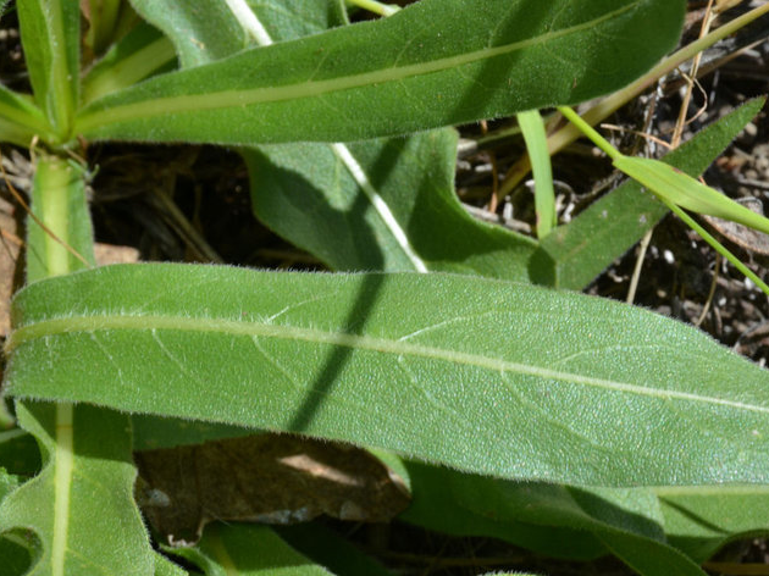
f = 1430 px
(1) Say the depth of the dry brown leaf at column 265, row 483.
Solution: 20.2 cm
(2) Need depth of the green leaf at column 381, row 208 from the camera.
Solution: 20.9 cm
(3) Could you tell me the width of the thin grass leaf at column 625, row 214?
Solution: 0.7 cm
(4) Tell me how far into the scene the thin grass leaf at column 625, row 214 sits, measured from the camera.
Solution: 20.3 cm
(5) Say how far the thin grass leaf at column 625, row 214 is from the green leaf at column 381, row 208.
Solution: 3.5 cm
